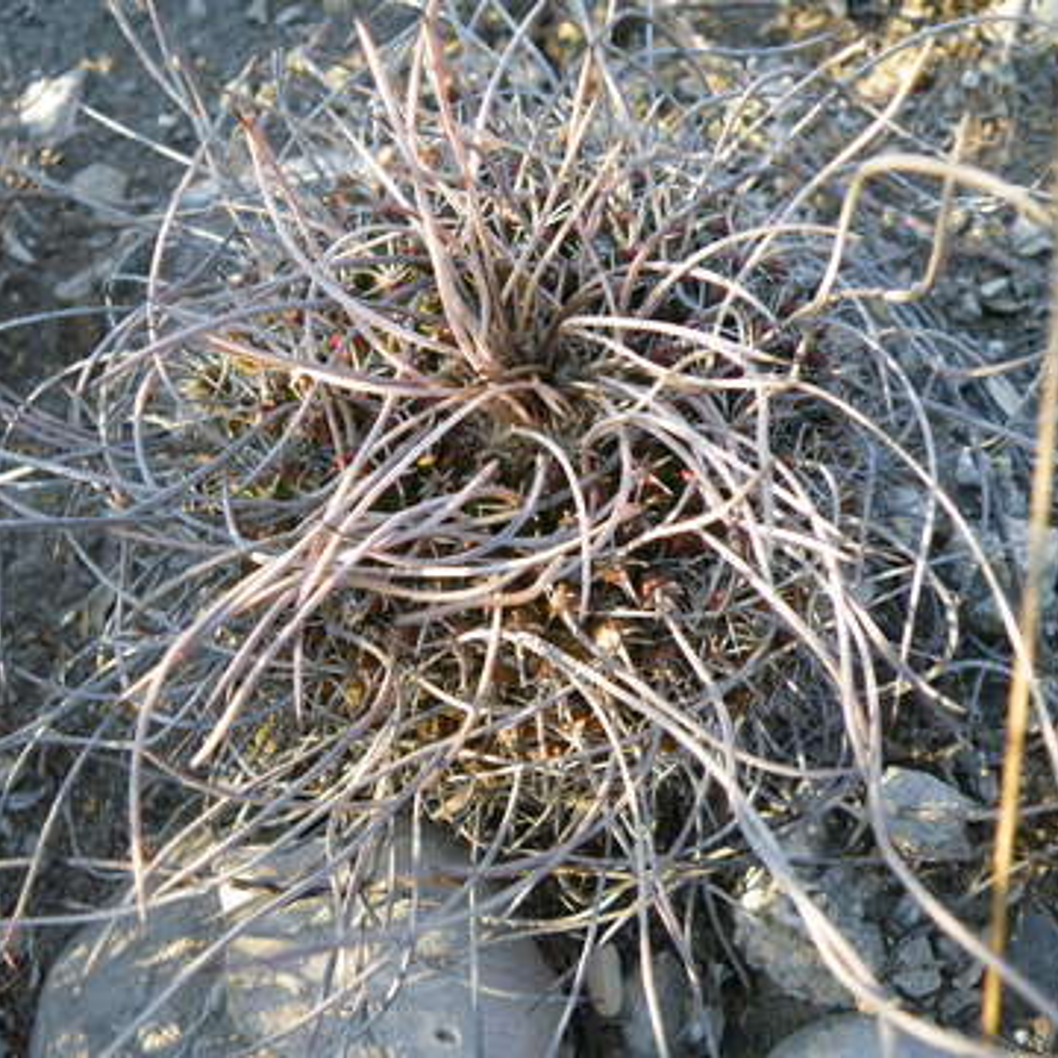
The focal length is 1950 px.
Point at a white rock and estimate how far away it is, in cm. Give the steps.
Pixel: (794, 944)
Edge pixels: (736, 912), (877, 968)
Size in the image = sqrt((877 - 736)**2 + (968 - 912)**2) = 152 px
Actual size ~ 3.3 cm
Distance = focal length * actual size / size in the image = 1950 * 3.3 / 152 = 42.3 cm
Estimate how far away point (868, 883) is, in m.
0.43
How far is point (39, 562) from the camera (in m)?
0.52
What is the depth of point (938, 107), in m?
0.55
